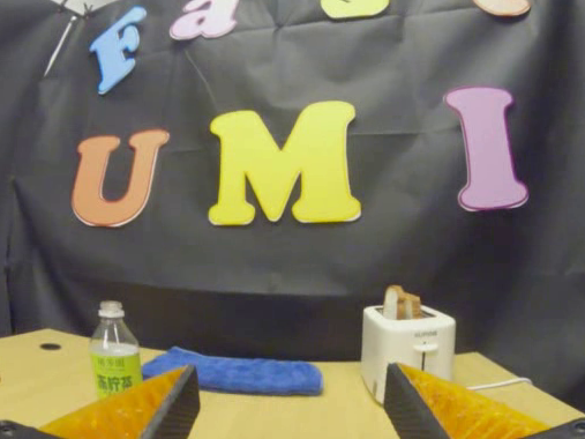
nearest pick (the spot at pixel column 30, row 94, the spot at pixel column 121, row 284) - the spot at pixel column 121, row 284
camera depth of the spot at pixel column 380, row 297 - 738 mm
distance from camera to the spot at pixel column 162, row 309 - 829 mm
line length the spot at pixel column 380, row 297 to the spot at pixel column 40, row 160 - 1105 mm
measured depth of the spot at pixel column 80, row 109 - 1021 mm
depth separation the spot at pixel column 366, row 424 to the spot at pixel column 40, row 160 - 526 mm
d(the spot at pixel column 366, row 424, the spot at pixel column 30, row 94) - 1480 mm
